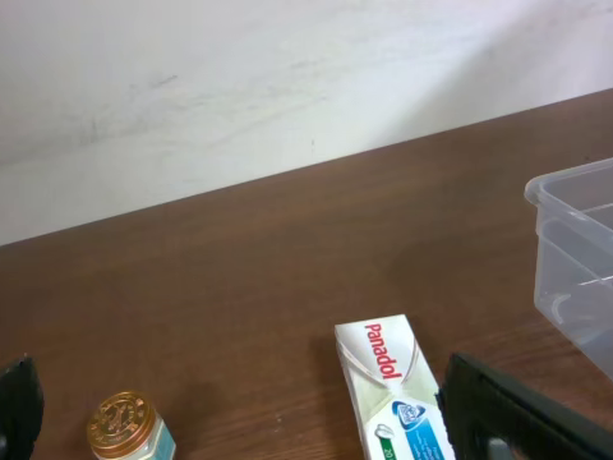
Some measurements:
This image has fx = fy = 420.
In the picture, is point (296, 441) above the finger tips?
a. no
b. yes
a
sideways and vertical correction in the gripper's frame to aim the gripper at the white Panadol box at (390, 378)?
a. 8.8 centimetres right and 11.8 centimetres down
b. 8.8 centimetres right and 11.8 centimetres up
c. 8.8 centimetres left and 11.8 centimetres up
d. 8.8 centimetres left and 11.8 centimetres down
a
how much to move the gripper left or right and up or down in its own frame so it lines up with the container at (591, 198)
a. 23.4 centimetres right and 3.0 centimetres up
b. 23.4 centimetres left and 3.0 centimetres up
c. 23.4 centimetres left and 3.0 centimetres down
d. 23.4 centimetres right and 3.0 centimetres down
d
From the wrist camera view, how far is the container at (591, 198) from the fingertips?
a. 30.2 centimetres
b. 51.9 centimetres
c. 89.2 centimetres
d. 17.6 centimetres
a
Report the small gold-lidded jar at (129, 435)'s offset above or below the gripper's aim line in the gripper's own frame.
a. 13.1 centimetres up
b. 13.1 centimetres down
b
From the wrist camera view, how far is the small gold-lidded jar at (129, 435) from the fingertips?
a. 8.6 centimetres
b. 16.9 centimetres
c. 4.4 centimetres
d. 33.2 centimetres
b
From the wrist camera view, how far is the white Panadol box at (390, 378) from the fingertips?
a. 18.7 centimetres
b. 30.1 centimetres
a
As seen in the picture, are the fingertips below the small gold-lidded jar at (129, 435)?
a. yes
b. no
b
